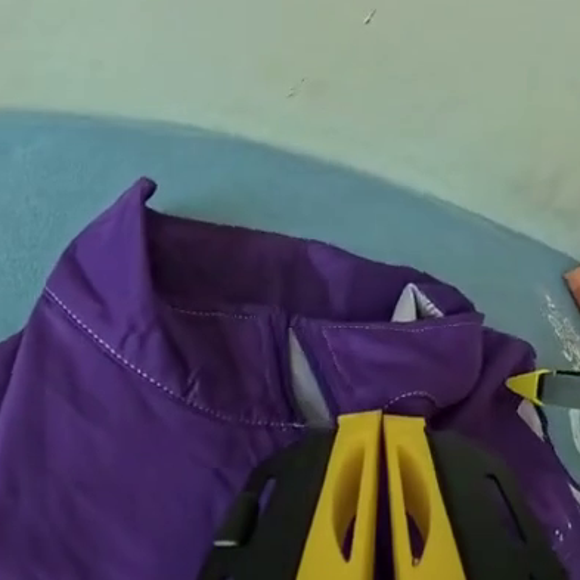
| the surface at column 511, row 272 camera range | 0.432 m |
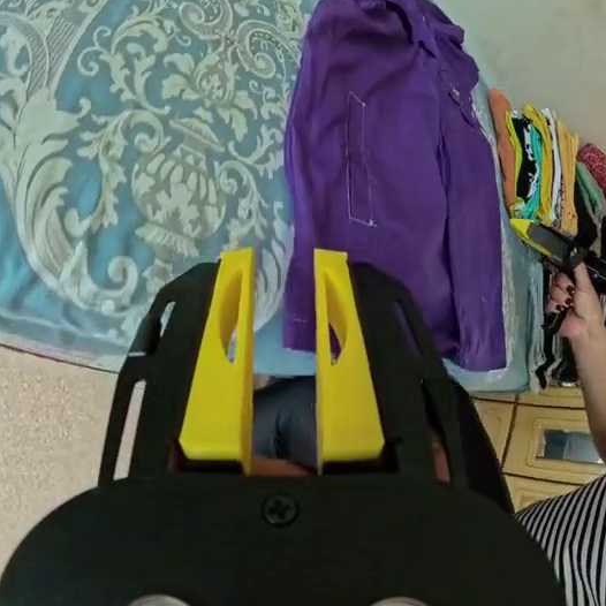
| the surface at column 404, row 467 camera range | 0.063 m |
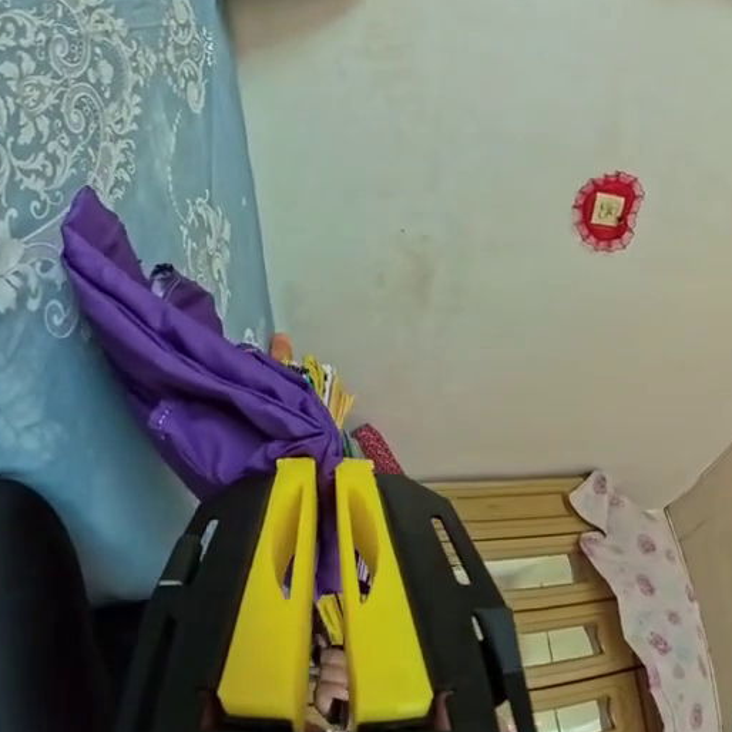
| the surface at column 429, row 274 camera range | 1.152 m |
